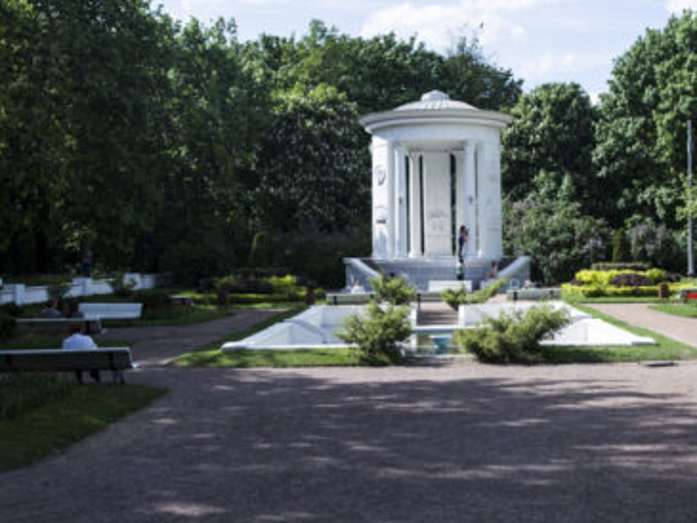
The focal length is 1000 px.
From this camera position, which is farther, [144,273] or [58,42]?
[144,273]

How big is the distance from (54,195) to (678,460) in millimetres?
30458

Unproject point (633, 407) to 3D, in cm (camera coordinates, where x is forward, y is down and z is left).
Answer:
(1198, 179, -348)

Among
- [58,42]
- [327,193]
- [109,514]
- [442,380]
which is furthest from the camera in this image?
[327,193]

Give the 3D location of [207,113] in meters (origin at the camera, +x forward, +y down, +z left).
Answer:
(41.10, -6.01, 5.65)

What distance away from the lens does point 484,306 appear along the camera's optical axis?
2697cm

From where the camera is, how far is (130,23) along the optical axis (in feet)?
122

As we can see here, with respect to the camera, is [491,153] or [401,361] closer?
[401,361]

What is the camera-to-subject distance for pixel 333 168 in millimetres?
50381

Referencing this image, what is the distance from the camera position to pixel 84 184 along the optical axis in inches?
1411

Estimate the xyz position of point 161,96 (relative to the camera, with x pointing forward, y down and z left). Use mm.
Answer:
(38721, -6292, 7032)

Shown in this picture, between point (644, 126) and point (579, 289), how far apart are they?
15.9m

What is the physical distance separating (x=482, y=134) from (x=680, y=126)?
11.3m

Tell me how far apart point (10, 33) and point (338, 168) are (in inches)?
764

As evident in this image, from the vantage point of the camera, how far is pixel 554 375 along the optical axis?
50.0ft

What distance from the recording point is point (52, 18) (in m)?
35.3

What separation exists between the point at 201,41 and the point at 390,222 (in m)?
15.1

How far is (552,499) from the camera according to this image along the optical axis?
25.3ft

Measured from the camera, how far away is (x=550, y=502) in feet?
24.9

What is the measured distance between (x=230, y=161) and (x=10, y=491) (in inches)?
1392

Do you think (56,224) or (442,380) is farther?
(56,224)

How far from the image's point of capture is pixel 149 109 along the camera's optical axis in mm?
36480

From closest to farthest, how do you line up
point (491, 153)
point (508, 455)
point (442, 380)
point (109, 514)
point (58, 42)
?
point (109, 514) < point (508, 455) < point (442, 380) < point (58, 42) < point (491, 153)
